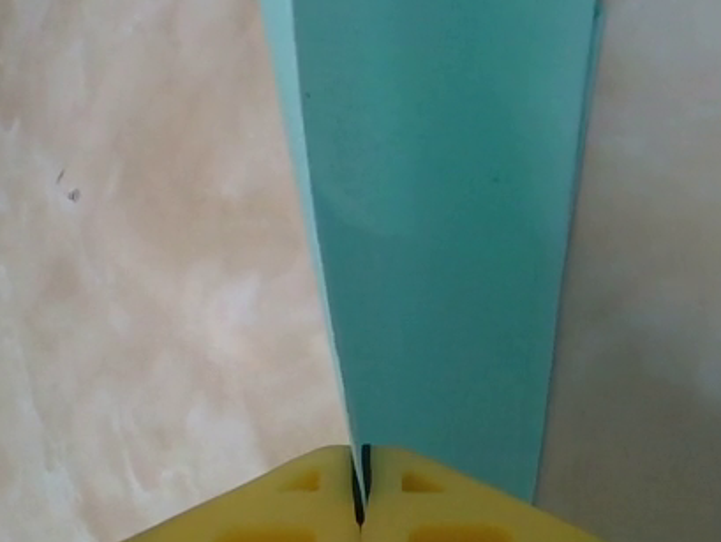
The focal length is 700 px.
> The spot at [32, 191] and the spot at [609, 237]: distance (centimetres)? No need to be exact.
16
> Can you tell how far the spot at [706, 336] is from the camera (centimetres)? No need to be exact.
9
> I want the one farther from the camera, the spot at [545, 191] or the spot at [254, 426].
spot at [254, 426]
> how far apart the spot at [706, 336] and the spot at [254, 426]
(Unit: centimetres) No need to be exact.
8
